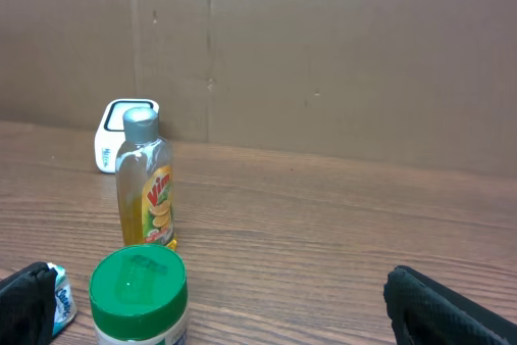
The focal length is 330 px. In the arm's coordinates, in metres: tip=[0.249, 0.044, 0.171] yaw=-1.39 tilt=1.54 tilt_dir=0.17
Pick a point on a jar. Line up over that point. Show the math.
Jar: at (137, 287)
Spot straight below the gripper: below the image
Gap right in the image ≈ -0.057 m
Gap up in the image ≈ 0.086 m
Image right, in the arm's axes = (cos(yaw), sin(yaw)) = (cos(-1.39), sin(-1.39)) = (0.180, -0.984)
Image up, in the arm's axes = (-sin(yaw), cos(yaw)) = (0.984, 0.180)
Move = gap right × image right + gap up × image up = -0.057 × (0.180, -0.984) + 0.086 × (0.984, 0.180) = (0.074, 0.072) m
Goal = tip + move = (0.249, 0.044) + (0.074, 0.072) = (0.323, 0.116) m
Distance to move = √(0.074² + 0.072²) = 0.103 m
Lined up already (within 0.02 m)? 0.103 ≥ 0.02, so no
